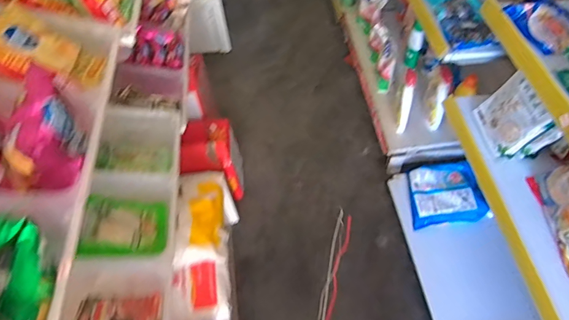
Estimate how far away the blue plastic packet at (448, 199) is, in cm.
146.2
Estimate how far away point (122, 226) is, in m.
0.835
